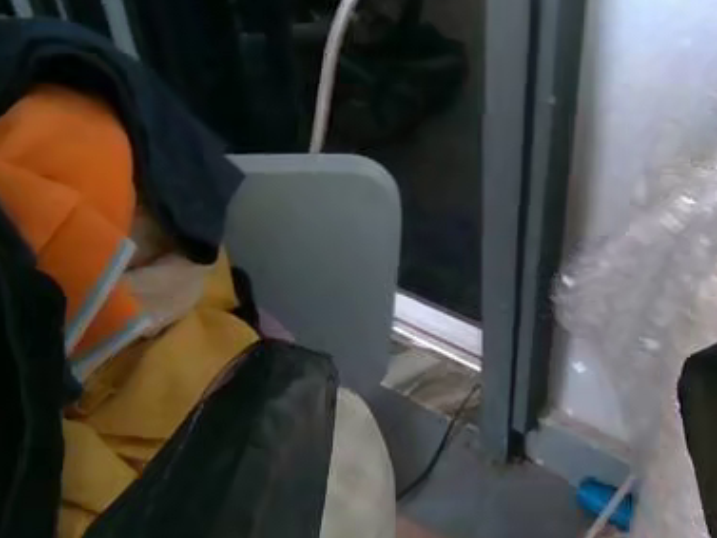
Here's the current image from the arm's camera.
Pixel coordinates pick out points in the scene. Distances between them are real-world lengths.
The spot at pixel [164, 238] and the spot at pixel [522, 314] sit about 67.4 cm from each other.
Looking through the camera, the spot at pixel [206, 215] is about 32.3 cm away.
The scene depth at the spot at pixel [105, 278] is 24.5 cm.
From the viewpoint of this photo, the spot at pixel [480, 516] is 100.2 cm away.
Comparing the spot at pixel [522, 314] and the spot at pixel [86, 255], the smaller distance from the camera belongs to the spot at pixel [86, 255].
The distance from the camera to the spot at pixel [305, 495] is 8.2 cm.
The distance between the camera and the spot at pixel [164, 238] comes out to 30.6 cm.
